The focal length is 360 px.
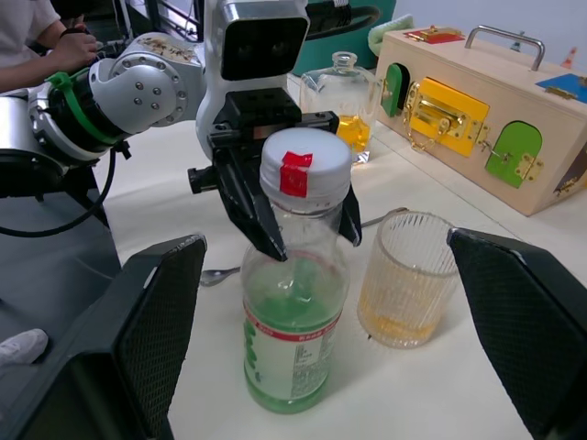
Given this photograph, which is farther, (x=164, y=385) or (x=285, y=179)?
(x=285, y=179)

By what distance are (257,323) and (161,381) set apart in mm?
128

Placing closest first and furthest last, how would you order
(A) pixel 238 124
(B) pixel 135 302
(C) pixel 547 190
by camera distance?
(B) pixel 135 302 < (A) pixel 238 124 < (C) pixel 547 190

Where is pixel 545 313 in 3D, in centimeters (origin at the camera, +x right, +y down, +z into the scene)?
(4.5, 1.7, 6.4)

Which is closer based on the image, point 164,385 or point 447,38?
point 164,385

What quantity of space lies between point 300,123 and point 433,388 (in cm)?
22.0

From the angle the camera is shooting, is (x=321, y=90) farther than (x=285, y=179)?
Yes

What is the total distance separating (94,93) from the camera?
0.818 feet

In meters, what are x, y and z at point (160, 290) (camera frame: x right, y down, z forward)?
(-0.026, 0.014, 0.069)

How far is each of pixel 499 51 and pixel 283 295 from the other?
0.495 meters

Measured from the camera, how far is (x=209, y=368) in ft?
0.889

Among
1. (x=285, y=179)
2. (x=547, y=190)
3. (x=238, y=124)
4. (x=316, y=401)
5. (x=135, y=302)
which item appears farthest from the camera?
(x=547, y=190)

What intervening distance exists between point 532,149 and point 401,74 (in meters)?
0.210

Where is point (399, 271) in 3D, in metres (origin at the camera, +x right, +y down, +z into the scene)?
(0.072, 0.038, 0.246)

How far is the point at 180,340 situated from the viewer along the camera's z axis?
0.079 m

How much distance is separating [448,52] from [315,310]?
44.5 cm

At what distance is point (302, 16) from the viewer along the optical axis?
16.9 cm

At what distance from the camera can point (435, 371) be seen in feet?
0.923

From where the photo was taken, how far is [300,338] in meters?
0.193

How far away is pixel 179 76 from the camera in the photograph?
9.83 inches

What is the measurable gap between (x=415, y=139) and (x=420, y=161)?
0.041m

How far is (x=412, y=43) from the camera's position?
508mm

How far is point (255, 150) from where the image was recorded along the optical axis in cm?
20.0
